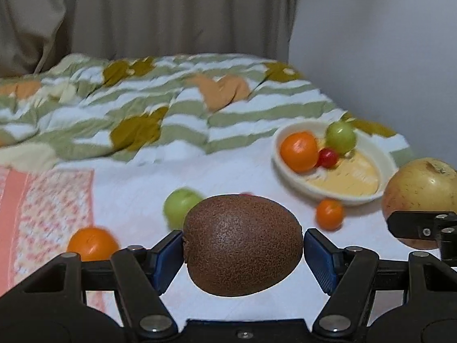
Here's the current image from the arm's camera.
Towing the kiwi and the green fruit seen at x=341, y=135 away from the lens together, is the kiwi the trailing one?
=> yes
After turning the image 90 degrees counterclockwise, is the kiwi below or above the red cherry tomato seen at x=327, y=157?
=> below
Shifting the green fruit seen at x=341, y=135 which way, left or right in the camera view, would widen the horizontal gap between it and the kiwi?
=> right
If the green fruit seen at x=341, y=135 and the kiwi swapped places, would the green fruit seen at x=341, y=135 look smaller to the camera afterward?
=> no
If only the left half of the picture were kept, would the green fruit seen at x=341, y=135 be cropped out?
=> yes
